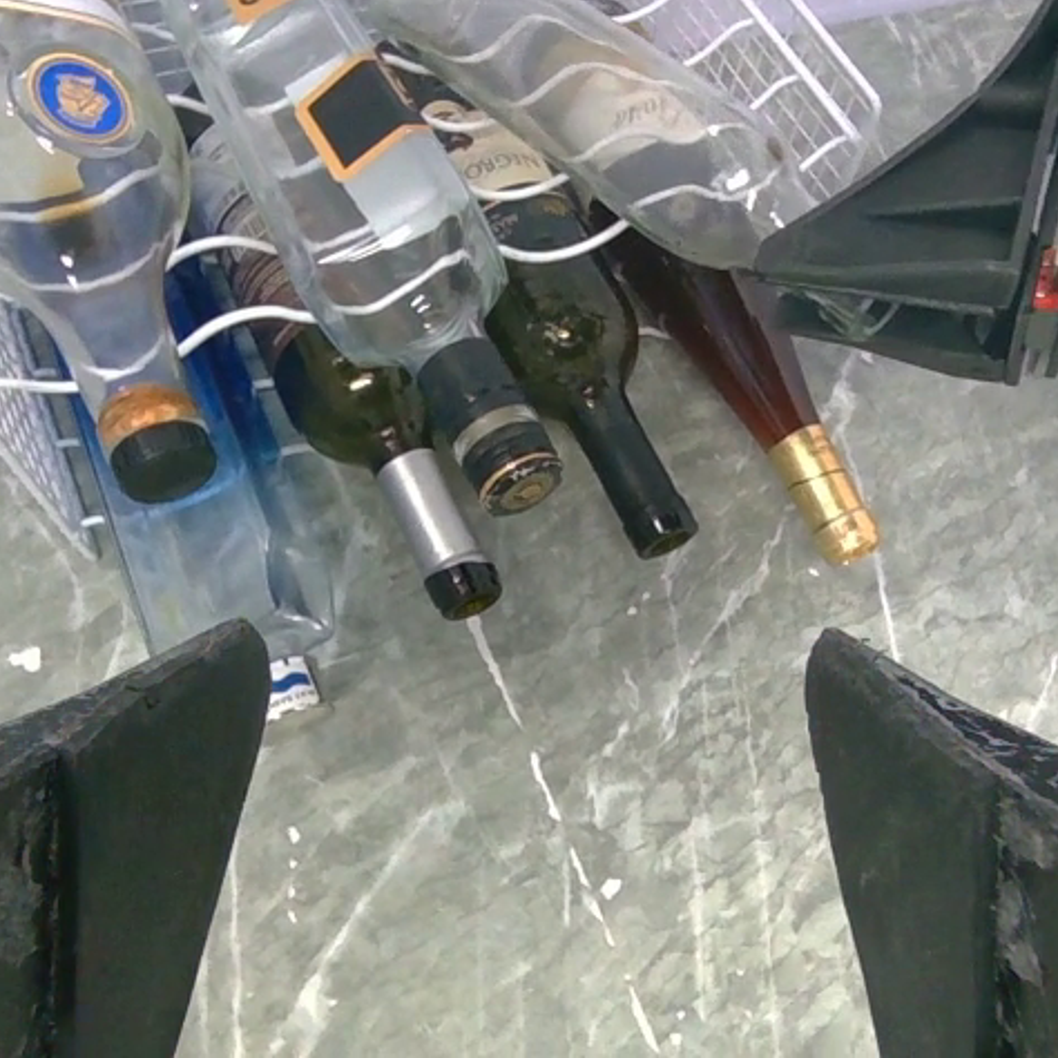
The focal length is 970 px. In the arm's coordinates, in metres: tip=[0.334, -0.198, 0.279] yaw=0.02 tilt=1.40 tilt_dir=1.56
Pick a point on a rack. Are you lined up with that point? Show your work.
Rack: pixel (744, 32)
Going straight down, the gripper lands at: (460, 898)
Offset right in the image ≈ 0.103 m
Offset up in the image ≈ 0.369 m
Image right, in the arm's axes = (cos(yaw), sin(yaw)) = (cos(0.02), sin(0.02)) = (1.000, 0.020)
Image up, in the arm's axes = (-sin(yaw), cos(yaw)) = (-0.020, 1.000)
Move = offset right × image right + offset up × image up = 0.103 × (1.000, 0.020) + 0.369 × (-0.020, 1.000) = (0.096, 0.371) m
Target = tip + move = (0.334, -0.198) + (0.096, 0.371) = (0.430, 0.173) m
Distance to move = √(0.096² + 0.371²) = 0.383 m
Lined up (within 0.02 m)? 0.383 ≥ 0.02, so no
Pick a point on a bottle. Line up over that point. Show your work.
Bottle: pixel (21, 119)
Going straight down, the gripper lands at: (460, 898)
Offset right in the image ≈ -0.153 m
Offset up in the image ≈ 0.189 m
Image right, in the arm's axes = (cos(yaw), sin(yaw)) = (cos(0.02), sin(0.02)) = (1.000, 0.020)
Image up, in the arm's axes = (-sin(yaw), cos(yaw)) = (-0.020, 1.000)
Move = offset right × image right + offset up × image up = -0.153 × (1.000, 0.020) + 0.189 × (-0.020, 1.000) = (-0.157, 0.186) m
Target = tip + move = (0.334, -0.198) + (-0.157, 0.186) = (0.177, -0.012) m
Distance to move = √((-0.157)² + 0.186²) = 0.243 m
Lined up before moving (within 0.02 m)? 0.243 ≥ 0.02, so no
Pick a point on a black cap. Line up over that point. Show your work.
Black cap: pixel (164, 454)
Going straight down, the gripper lands at: (460, 898)
Offset right in the image ≈ -0.097 m
Offset up in the image ≈ 0.095 m
Image right, in the arm's axes = (cos(yaw), sin(yaw)) = (cos(0.02), sin(0.02)) = (1.000, 0.020)
Image up, in the arm's axes = (-sin(yaw), cos(yaw)) = (-0.020, 1.000)
Move = offset right × image right + offset up × image up = -0.097 × (1.000, 0.020) + 0.095 × (-0.020, 1.000) = (-0.099, 0.093) m
Target = tip + move = (0.334, -0.198) + (-0.099, 0.093) = (0.235, -0.105) m
Distance to move = √((-0.099)² + 0.093²) = 0.136 m
Lined up before moving (within 0.02 m)? 0.136 ≥ 0.02, so no
